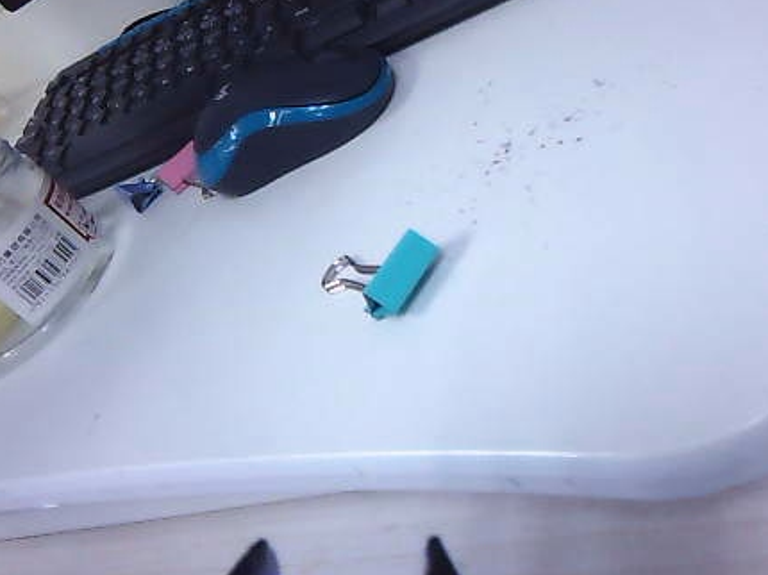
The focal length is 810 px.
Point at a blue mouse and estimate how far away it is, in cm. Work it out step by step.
Position in the image: (286, 109)
Edges: (196, 157), (384, 59)
Size in pixels = sqrt((384 - 196)**2 + (157 - 59)**2) = 212 px
Actual size ~ 9.3 cm
Depth = focal length * actual size / size in pixels = 810 * 9.3 / 212 = 35.5 cm
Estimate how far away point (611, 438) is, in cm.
18.1
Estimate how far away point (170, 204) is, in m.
0.403
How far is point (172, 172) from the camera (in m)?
0.411
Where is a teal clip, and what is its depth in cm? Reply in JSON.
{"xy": [397, 279], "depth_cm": 24.2}
